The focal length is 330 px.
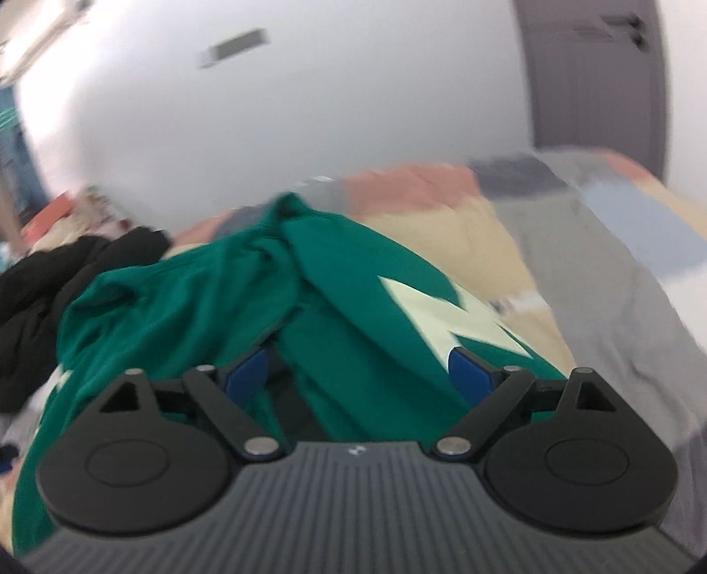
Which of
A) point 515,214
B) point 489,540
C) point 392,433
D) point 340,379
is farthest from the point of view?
point 515,214

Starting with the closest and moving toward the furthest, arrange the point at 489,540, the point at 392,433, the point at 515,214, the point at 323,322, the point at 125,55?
1. the point at 489,540
2. the point at 392,433
3. the point at 323,322
4. the point at 515,214
5. the point at 125,55

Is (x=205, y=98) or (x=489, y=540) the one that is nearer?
(x=489, y=540)

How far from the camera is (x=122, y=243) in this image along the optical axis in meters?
0.594

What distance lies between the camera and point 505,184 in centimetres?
51.4

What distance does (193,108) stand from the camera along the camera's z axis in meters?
1.369

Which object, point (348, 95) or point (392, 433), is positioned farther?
point (348, 95)

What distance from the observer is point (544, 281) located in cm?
32.8

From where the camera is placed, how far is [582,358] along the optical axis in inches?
9.30

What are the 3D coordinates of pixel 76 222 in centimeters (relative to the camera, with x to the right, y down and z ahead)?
(-163.6, -31.0, 138.2)

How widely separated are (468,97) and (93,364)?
1.832 meters

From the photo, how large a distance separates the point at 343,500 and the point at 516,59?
6.582 ft

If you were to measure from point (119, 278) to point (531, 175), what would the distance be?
0.716 metres

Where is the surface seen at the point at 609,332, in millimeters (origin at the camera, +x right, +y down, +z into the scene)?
(247, 56, 243)

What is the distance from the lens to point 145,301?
0.407 m

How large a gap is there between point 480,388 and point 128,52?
203.7 cm

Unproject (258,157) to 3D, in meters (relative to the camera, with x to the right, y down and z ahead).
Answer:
(-0.497, -0.602, 1.554)

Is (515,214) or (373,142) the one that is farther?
(373,142)

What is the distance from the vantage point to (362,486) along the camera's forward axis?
0.151 ft

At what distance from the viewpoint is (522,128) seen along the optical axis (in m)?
1.570

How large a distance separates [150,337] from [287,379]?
0.496ft

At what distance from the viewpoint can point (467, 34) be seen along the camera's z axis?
4.226 ft

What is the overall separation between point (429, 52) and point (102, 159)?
1907 mm
